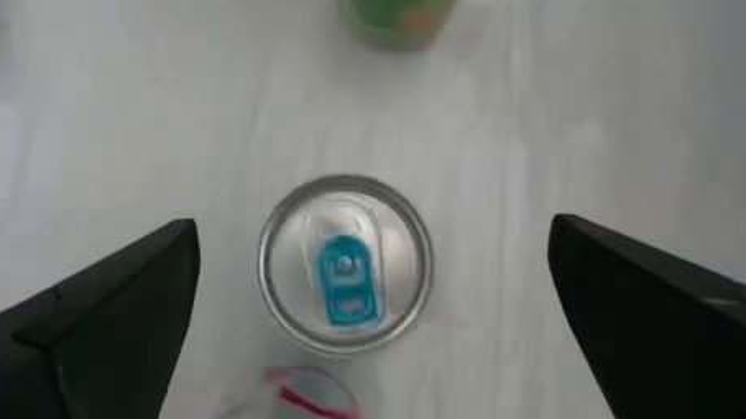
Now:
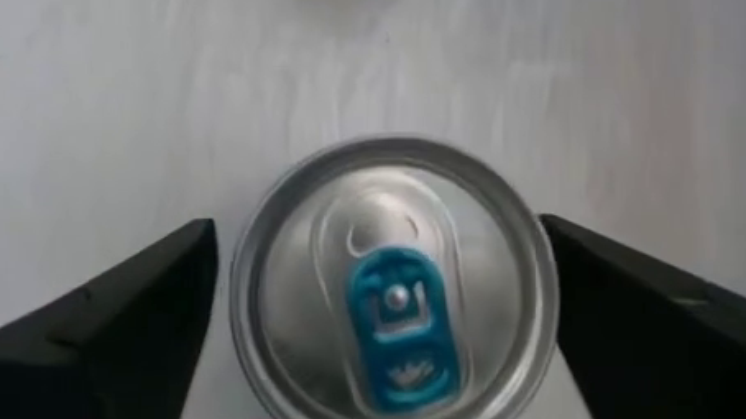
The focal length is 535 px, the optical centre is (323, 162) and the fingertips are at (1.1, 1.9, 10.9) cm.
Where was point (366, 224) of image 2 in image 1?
[331, 222]
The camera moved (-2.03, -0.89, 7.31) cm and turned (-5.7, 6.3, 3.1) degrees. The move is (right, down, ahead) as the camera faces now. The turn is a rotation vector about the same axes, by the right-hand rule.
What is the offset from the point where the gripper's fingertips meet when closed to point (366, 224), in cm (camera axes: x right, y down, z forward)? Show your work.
In image 1: (331, 222)
Lens distortion: small
Corrected for the turn = (331, 222) rotated by (5.7, -6.3, -3.1) degrees = (274, 170)
Shift in x = 274 − 366 = -92 px
Pixels from centre = 274 − 323 = -49 px
Depth = (focal length × move right − pixels from centre × move ahead) / shift = (535 × (-2.03) − (-49) × 7.31) / (-92) = (-1086.05 − (-358.19)) / (-92) = -727.86 / (-92) = 7.9 cm
Right of the camera = (x − centre x) × depth / focal length = (366 − 323) × 7.9 / 535 = 0.6 cm
Down from the camera = (y − centre y) × depth / focal length = (224 − 162) × 7.9 / 535 = 0.9 cm
Offset = (right, down, depth) − fingertips = (0.6, 0.9, 7.9) − (1.1, 1.9, 10.9) = (-0.5, -1.0, -3.0) cm
Between the fingers? no
